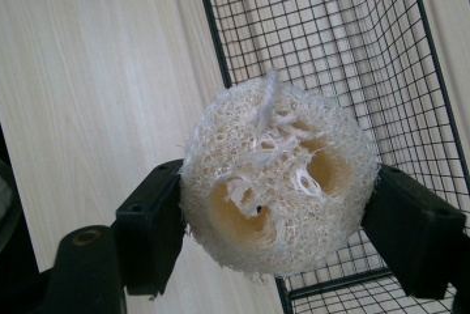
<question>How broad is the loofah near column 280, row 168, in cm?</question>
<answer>5.0 cm</answer>
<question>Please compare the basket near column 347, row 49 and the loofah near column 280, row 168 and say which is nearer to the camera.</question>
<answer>the loofah</answer>
